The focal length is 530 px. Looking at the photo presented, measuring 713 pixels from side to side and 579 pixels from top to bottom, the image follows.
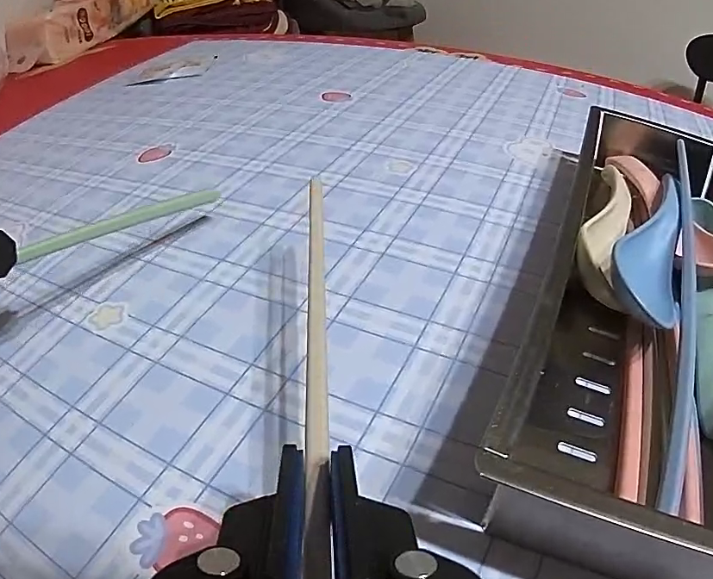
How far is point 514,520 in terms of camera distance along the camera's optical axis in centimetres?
12.8

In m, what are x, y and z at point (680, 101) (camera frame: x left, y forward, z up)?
(-0.352, 0.470, 0.207)

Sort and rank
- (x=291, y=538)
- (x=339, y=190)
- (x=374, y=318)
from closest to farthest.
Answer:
(x=291, y=538) → (x=374, y=318) → (x=339, y=190)

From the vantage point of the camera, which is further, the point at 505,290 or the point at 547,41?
the point at 547,41

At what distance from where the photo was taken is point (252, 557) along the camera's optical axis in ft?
0.262

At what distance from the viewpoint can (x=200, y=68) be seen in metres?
0.526

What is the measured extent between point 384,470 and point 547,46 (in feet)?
4.107

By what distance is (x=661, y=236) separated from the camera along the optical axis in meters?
0.207

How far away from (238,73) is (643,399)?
1.562 ft

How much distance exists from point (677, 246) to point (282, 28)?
87.3 centimetres

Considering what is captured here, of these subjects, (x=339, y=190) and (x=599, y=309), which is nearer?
(x=599, y=309)

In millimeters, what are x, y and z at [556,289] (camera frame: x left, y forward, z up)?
(-64, 162, 0)

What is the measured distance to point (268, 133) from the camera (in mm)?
369

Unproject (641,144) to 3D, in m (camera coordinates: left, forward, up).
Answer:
(-0.185, 0.299, 0.095)

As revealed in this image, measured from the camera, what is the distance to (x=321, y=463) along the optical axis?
0.402ft

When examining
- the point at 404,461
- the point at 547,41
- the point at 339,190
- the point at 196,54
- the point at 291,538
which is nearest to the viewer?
the point at 291,538

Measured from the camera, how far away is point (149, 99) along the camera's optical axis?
1.504 feet

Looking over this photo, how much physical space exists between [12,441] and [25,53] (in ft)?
2.513

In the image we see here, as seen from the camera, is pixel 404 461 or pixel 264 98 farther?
pixel 264 98

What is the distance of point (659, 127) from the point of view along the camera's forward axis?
11.33 inches

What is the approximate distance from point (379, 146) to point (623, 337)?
20.5 centimetres

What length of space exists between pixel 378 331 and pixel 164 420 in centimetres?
8.8

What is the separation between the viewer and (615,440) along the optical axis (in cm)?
16.3
